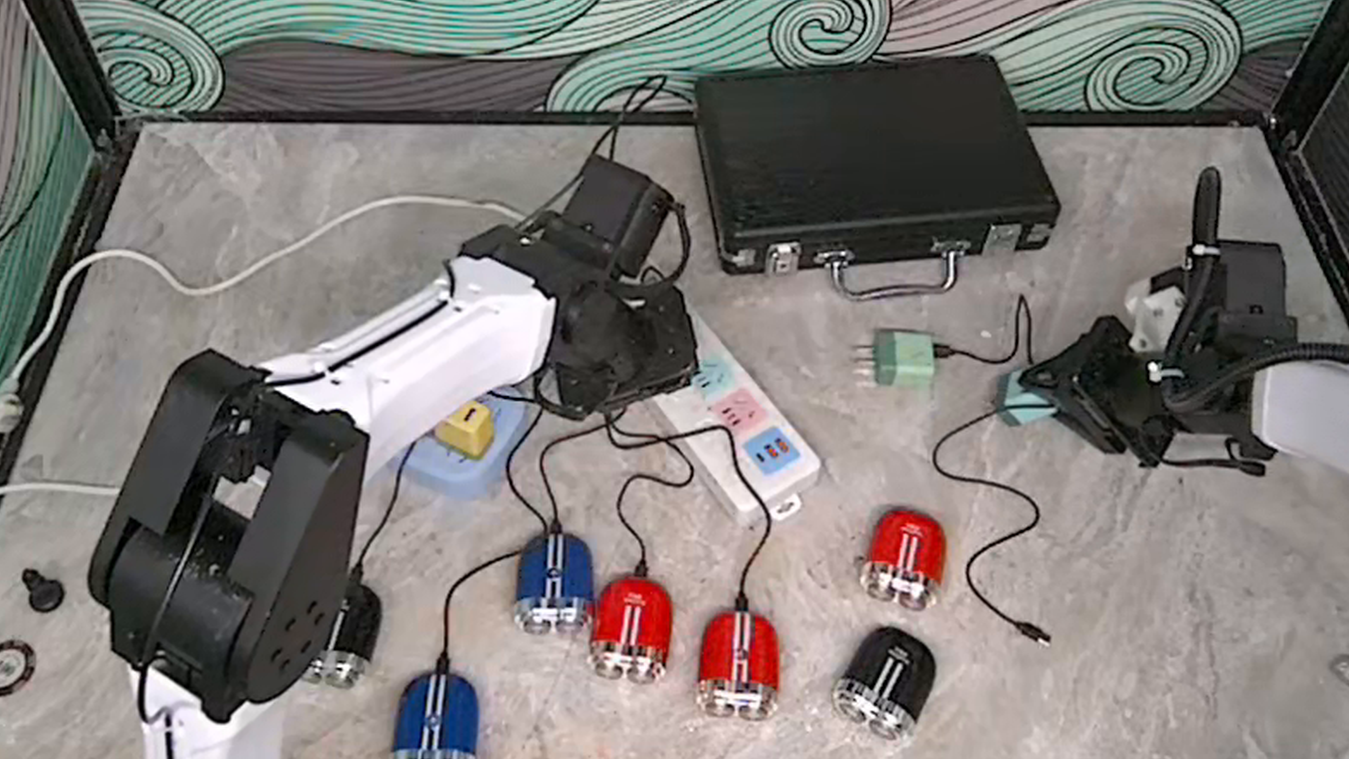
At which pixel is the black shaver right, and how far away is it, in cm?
(890, 677), 85.3 cm
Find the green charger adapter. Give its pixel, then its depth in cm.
(893, 357), 103.1 cm
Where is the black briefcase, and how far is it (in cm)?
(878, 209), 107.1 cm
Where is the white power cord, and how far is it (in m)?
(0, 410), 1.051 m
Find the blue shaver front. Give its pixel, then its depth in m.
(434, 720), 0.833 m
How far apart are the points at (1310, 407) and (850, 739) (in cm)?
38.2
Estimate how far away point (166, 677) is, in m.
0.549
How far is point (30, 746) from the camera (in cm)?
85.7
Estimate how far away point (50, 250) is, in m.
1.185
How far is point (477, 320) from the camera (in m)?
0.641
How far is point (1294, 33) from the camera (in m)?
1.207
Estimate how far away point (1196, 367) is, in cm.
77.5
